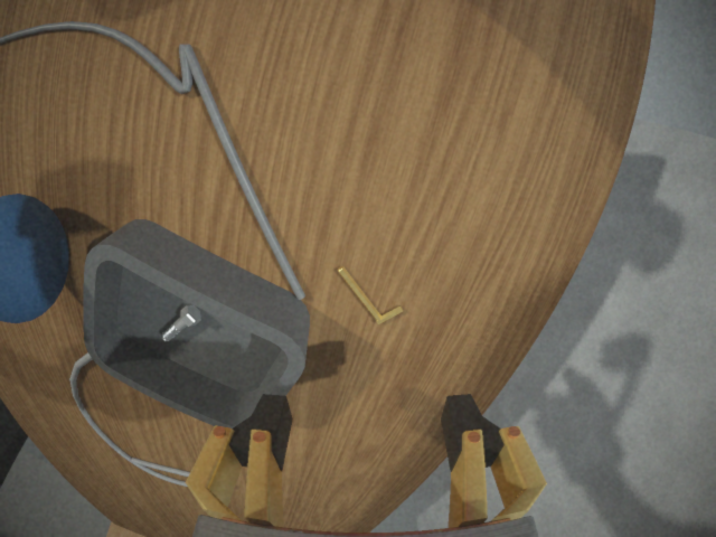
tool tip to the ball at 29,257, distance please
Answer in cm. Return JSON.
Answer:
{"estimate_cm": 16.3}
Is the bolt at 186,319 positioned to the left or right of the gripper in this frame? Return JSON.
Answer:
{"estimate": "left"}
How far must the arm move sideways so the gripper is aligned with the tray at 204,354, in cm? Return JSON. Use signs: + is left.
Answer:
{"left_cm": 9.3}
